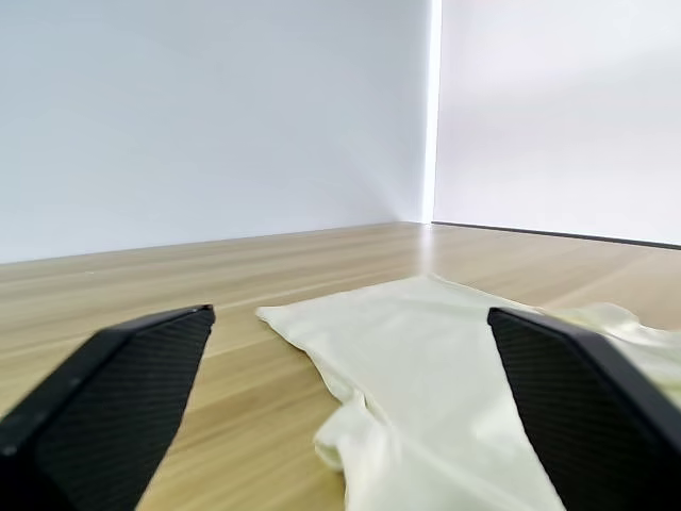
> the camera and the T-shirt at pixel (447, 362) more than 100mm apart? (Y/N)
Y
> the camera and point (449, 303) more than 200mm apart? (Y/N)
Y
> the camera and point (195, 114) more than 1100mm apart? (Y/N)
N
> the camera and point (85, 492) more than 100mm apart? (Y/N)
N
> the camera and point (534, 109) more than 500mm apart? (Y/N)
Y
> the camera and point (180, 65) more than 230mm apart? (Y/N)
Y
